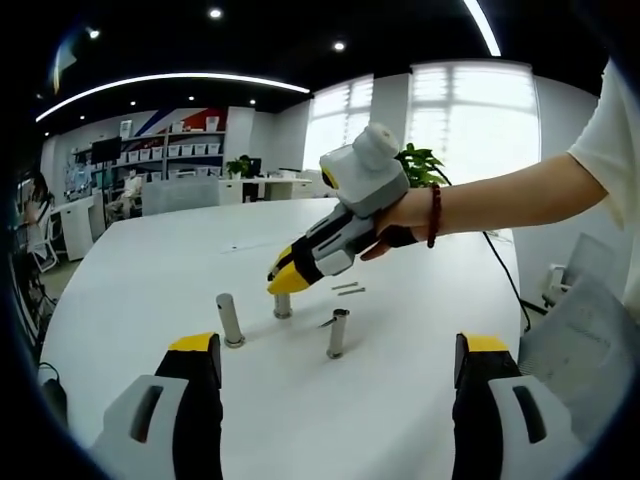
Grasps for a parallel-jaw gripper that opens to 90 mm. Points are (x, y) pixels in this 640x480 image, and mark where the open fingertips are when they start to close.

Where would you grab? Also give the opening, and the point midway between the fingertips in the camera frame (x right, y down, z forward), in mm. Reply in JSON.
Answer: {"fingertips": [[313, 331], [362, 335]], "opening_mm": 52, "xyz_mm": [4, 95, 211]}

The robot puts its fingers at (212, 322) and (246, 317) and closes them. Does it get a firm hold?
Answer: Yes

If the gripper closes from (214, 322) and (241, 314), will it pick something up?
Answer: Yes

